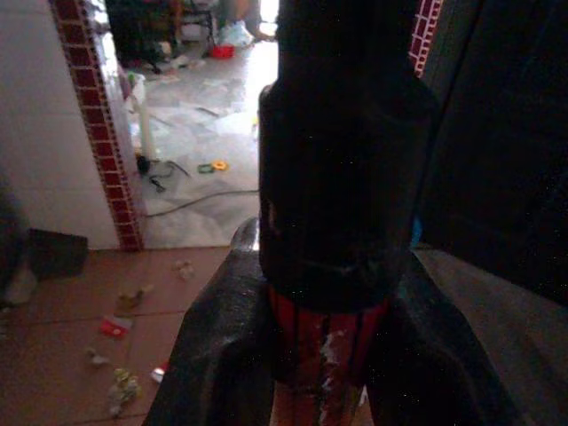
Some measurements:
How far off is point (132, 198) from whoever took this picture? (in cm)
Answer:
It's roughly 109.4 centimeters from the lens.
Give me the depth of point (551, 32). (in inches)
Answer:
That's 32.8 inches.
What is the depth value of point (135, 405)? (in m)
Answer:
Somewhere near 0.819 meters.
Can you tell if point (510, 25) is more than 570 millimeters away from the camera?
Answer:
yes
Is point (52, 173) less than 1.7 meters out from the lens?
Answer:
yes
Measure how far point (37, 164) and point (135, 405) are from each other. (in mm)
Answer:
My estimate is 669 millimeters.
